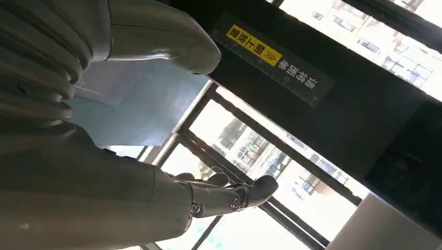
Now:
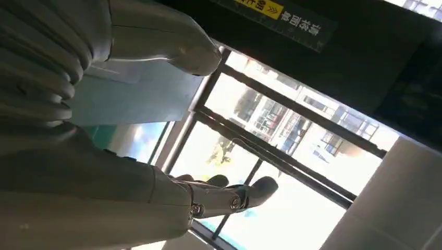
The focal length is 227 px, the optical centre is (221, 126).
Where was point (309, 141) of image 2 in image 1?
[288, 176]
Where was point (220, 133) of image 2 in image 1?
[200, 158]
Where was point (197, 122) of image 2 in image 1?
[179, 144]
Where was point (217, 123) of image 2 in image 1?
[199, 148]
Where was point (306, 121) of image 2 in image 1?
[287, 156]
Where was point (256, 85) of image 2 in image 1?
[242, 115]
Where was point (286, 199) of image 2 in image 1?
[258, 235]
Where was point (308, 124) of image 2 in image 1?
[288, 160]
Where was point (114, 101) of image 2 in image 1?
[90, 121]
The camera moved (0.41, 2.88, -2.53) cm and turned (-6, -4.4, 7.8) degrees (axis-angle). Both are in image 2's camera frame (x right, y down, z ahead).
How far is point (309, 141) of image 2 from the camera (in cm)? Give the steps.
Same point in image 1: (288, 176)
Lens distortion: small
With the camera's turn undone = (288, 176) rotated by (6, 4.4, -7.8) degrees = (311, 142)
Disparity in x = 311 - 309 = 2 px, too small to triangulate
Depth by eye ≈ 241.9 cm
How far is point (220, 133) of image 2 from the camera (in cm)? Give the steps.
Same point in image 1: (200, 158)
Lens distortion: small
With the camera's turn undone = (200, 158) rotated by (6, 4.4, -7.8) degrees = (220, 135)
Disparity in y = 135 - 133 = 2 px, too small to triangulate
Depth by eye ≈ 252.8 cm
